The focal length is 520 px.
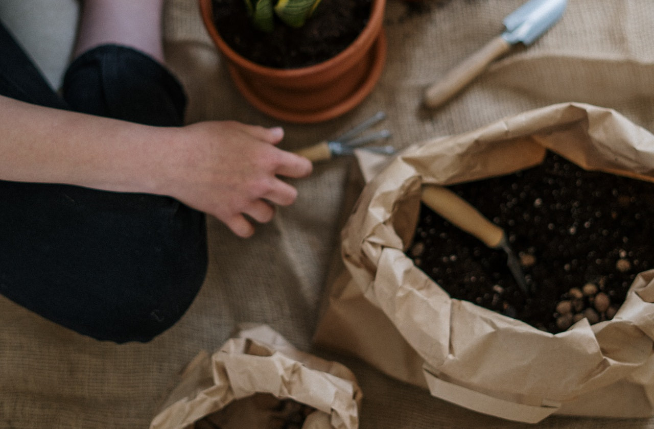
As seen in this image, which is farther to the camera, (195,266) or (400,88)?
(400,88)

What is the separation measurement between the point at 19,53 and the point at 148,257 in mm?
285

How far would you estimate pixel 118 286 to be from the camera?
2.00 ft

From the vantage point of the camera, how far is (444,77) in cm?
79

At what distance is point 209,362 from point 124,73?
380mm

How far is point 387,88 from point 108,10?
418 millimetres

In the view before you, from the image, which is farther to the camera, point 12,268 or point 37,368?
point 37,368

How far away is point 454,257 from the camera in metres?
0.70

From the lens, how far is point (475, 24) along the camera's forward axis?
81 cm

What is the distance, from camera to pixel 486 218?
0.69 metres

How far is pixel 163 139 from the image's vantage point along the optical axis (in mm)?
599

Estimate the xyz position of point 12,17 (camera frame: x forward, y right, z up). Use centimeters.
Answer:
(71, -43, 27)

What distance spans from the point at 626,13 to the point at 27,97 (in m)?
0.80

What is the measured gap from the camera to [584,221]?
690 millimetres

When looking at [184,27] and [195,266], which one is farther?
[184,27]

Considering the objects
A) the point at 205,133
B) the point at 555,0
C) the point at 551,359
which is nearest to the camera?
the point at 551,359

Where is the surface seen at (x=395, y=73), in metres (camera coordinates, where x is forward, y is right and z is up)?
(0.83, 0.11, 0.22)

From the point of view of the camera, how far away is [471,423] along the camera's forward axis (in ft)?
2.20

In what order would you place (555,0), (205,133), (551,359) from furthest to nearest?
(555,0) > (205,133) > (551,359)

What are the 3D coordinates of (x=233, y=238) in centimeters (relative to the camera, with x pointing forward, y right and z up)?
(80, -14, -4)

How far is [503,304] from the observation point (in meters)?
0.68

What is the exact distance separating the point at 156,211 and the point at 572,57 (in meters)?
0.62

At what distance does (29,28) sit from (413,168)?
567mm
